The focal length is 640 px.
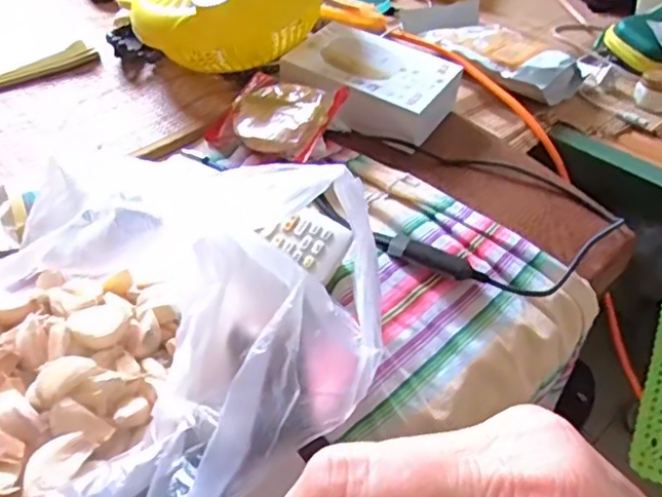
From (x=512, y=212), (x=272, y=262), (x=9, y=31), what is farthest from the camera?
(x=9, y=31)

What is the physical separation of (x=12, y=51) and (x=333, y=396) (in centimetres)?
56.5

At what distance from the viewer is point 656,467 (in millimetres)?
456

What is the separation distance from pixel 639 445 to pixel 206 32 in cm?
46.1

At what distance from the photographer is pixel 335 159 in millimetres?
508

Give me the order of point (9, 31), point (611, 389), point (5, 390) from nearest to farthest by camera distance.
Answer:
point (5, 390)
point (9, 31)
point (611, 389)

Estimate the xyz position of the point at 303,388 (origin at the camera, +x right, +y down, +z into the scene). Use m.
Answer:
(-0.009, 0.047, 0.214)

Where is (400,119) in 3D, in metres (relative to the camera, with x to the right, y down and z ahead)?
(0.056, -0.104, 0.515)

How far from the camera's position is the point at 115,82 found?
1.900 ft

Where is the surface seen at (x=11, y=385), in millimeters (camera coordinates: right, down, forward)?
(-159, 68, 317)

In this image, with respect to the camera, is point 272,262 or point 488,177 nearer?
point 272,262

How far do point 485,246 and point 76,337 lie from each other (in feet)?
0.903

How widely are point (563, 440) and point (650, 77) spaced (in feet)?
2.298

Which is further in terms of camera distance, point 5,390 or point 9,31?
point 9,31

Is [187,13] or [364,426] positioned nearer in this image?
[364,426]

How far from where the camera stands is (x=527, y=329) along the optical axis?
421mm

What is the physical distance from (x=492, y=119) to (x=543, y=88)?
0.201 ft

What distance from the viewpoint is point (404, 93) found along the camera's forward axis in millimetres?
522

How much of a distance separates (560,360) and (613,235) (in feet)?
0.370

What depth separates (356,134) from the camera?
54.4 cm

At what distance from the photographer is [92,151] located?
1.658ft

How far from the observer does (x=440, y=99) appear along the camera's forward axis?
541 mm

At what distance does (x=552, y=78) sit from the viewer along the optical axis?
0.670 meters
